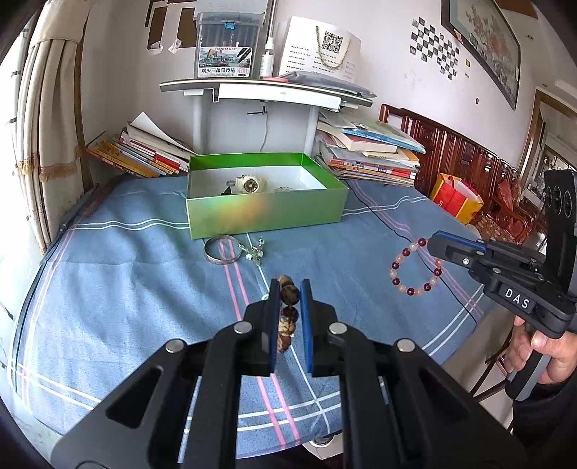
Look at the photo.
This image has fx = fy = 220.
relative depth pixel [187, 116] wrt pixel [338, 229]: 6 inches
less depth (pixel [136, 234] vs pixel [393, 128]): pixel [136, 234]
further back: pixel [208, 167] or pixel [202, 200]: pixel [208, 167]
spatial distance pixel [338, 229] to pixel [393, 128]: 19 inches
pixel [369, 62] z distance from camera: 24 inches
